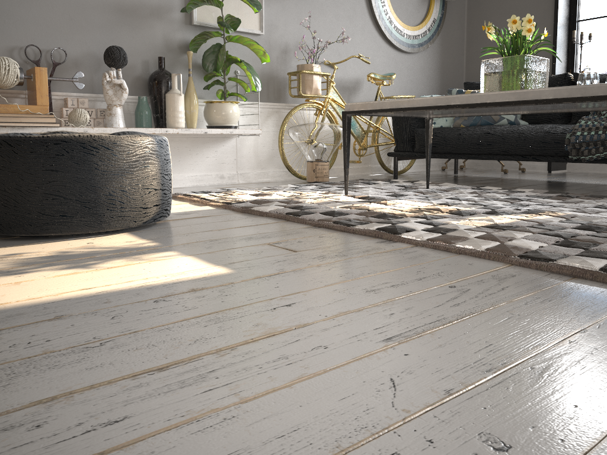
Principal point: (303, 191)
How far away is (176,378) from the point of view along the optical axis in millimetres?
711

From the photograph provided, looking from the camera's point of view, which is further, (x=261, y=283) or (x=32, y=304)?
(x=261, y=283)

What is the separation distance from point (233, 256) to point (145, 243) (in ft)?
1.16

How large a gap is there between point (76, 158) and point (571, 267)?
146cm

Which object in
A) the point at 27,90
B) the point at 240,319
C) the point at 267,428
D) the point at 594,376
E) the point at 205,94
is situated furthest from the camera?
the point at 205,94

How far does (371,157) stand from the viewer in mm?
4739

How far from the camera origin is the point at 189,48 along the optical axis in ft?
11.4

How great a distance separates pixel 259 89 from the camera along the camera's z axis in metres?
3.51

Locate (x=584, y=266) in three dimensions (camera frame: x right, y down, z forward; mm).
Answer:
(663, 176, 1239)

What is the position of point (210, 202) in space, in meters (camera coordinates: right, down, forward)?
(-0.46, 0.06, 2.59)

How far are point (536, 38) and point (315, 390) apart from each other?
7.23ft

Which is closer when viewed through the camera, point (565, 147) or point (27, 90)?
point (27, 90)

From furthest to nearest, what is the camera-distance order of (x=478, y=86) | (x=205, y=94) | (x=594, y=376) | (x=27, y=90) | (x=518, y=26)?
(x=478, y=86) > (x=205, y=94) > (x=27, y=90) > (x=518, y=26) > (x=594, y=376)

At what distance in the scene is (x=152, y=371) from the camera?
737 millimetres

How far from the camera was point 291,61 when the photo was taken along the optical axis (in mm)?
4093

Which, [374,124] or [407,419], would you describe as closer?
[407,419]

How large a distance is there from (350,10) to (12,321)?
13.2 feet

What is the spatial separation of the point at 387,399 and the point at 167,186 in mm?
1505

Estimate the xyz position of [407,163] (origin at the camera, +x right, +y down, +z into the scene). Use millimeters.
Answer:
(946, -253, 4768)

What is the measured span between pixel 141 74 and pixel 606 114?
9.35 feet

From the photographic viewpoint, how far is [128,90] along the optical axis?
10.8ft

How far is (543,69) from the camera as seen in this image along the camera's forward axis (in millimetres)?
2351

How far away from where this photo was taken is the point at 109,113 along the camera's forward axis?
3.06 m
